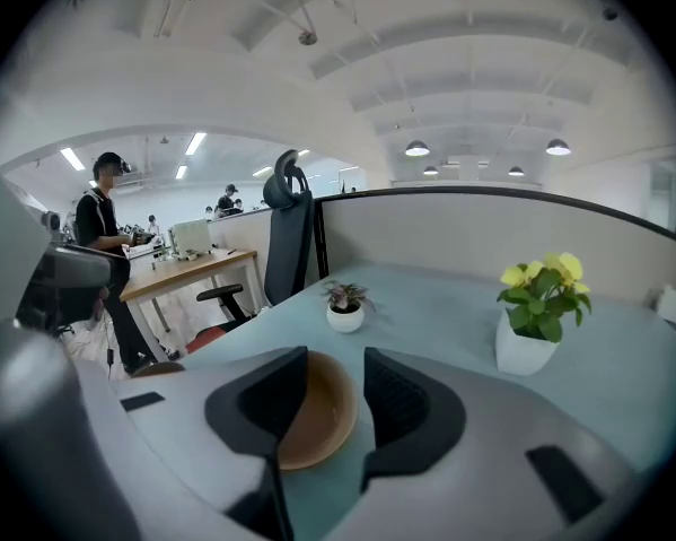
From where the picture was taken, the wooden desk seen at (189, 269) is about 0.759 metres away.
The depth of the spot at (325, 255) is 0.741 metres.
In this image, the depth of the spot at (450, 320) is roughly 0.274 metres.
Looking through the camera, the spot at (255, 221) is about 0.949 metres away.
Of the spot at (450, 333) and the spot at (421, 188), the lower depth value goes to the spot at (450, 333).
